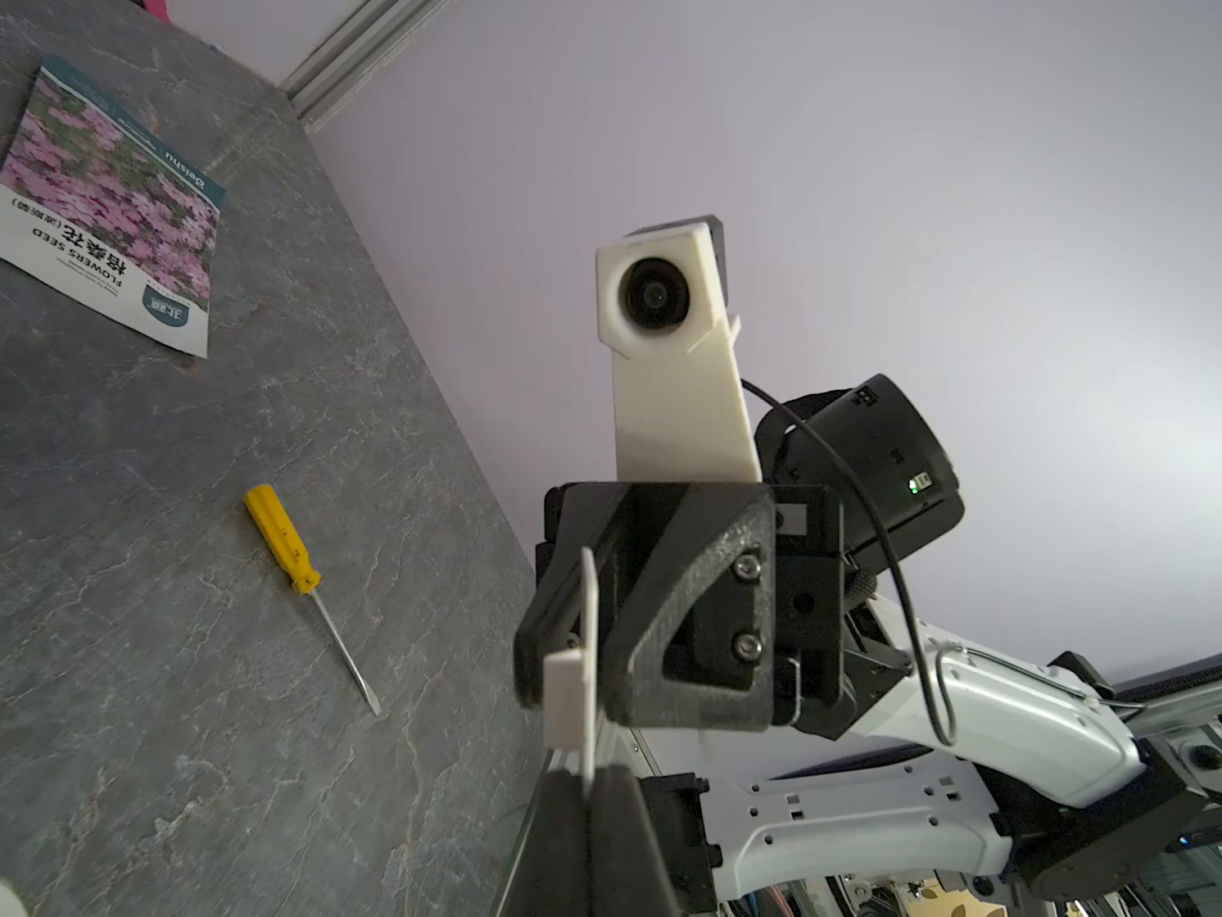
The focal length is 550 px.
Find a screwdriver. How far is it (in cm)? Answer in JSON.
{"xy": [264, 503], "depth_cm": 33.7}
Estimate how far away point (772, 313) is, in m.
0.601
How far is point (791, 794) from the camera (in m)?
0.388
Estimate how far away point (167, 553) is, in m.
0.291
